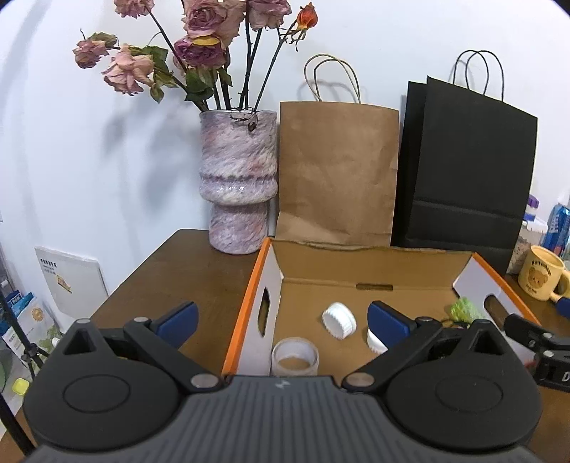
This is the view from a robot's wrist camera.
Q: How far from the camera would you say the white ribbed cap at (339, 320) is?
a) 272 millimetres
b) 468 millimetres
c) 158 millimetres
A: a
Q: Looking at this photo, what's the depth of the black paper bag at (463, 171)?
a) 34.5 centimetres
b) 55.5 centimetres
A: a
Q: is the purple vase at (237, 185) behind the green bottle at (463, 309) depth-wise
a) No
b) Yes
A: b
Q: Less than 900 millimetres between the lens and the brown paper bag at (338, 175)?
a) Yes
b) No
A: a
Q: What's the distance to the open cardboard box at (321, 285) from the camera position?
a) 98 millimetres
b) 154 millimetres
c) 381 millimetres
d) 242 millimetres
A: c
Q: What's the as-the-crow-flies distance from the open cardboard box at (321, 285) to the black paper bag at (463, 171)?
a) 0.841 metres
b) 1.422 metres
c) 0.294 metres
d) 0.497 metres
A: c
